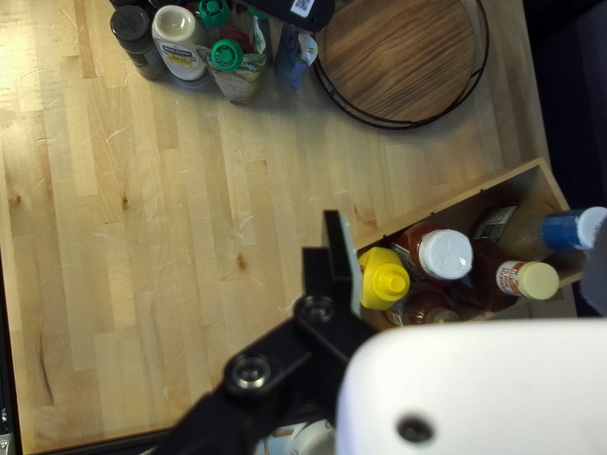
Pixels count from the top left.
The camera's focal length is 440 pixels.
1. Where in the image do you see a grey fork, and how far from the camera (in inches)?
not in view
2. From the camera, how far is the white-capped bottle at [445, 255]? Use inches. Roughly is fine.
18 inches
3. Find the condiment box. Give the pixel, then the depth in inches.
[476, 190], 20 inches
